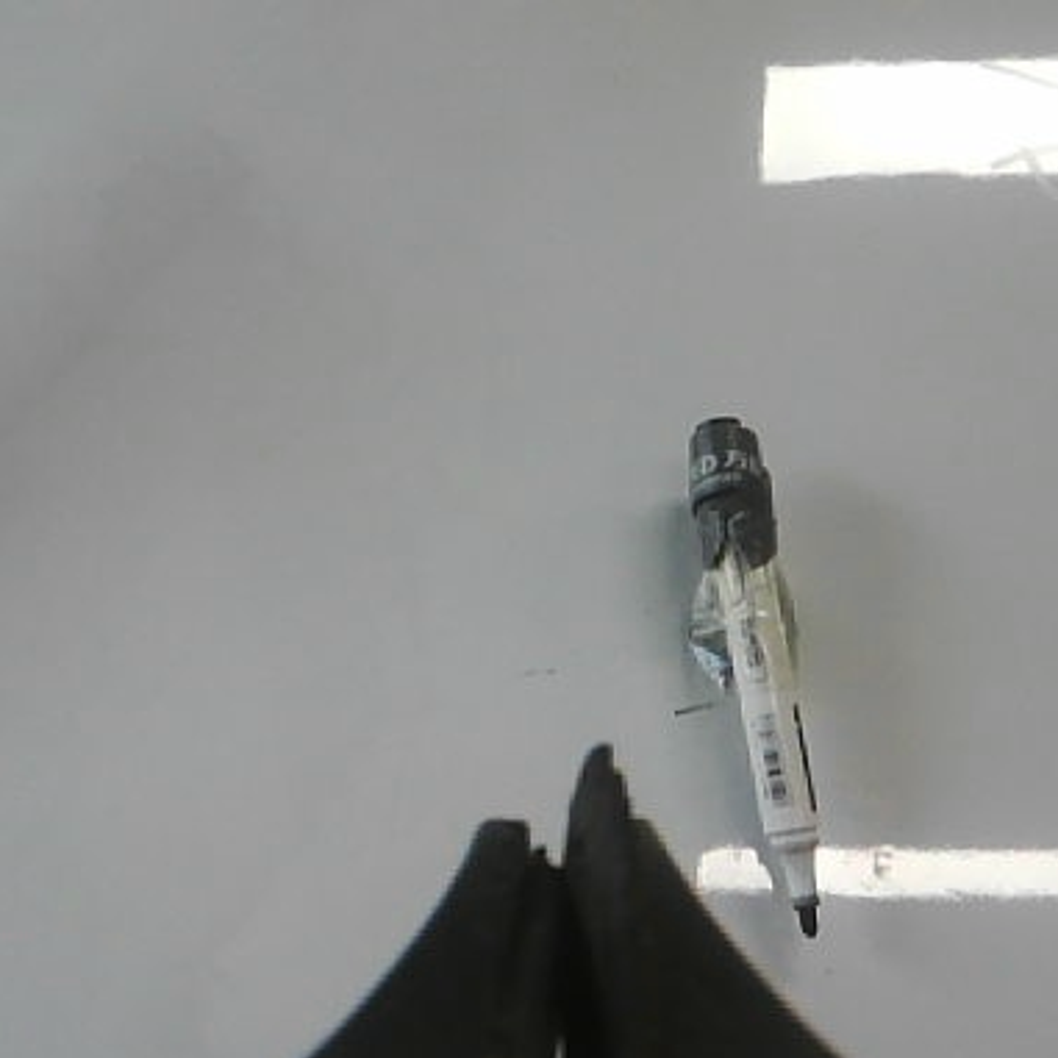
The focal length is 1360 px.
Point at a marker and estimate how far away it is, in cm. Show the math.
Position in the image: (726, 473)
Endpoints: (717, 417), (791, 903)
Apparent size = √((791 − 717)² + (903 − 417)²) = 492 px
Real size ≈ 13.2 cm
Distance from the camera = focal length × real size / apparent size = 1360 × 13.2 / 492 = 36.5 cm
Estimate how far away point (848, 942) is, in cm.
36.5
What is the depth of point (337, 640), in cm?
38.9
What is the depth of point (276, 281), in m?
0.419
